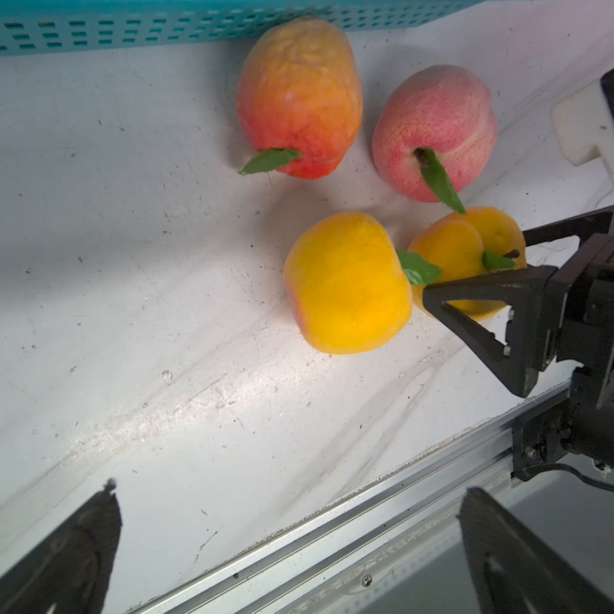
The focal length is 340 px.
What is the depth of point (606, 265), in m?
0.166
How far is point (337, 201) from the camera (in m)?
0.241
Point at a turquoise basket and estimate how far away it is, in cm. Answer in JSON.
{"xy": [219, 24], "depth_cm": 16.7}
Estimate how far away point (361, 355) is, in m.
0.269
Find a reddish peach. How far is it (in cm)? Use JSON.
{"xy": [437, 113], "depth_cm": 19.1}
